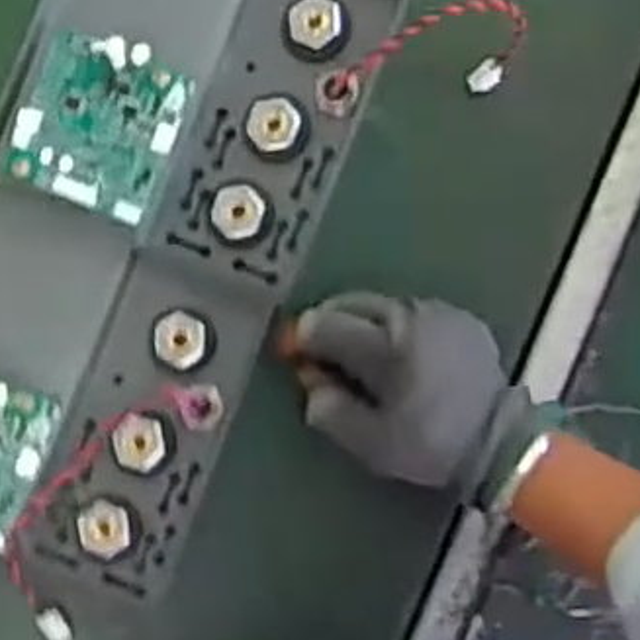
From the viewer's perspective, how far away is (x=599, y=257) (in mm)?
627

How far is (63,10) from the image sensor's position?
1.904 ft

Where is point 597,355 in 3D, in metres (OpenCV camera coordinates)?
(0.138, 0.018, 0.630)

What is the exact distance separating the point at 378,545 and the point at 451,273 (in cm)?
13.7

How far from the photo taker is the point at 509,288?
62.3 cm

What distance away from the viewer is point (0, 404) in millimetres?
543

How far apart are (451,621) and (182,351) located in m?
0.19

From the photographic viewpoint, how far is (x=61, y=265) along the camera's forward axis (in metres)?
0.59

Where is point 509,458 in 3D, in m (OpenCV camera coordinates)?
(0.086, 0.063, 0.566)

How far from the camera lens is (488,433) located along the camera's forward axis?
21.83 inches

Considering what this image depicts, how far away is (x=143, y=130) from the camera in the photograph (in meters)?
0.57

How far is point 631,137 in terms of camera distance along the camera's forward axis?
63.0 cm

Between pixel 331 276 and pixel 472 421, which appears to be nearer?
pixel 472 421

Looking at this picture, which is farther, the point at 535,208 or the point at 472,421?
the point at 535,208

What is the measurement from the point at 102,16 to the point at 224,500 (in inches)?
8.89

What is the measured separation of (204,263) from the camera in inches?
22.98

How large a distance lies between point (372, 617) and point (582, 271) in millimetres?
199

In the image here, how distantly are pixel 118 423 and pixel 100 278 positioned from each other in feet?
0.22

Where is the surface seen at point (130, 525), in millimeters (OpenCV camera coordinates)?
(-87, 94, 570)

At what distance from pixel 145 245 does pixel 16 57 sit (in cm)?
10.2
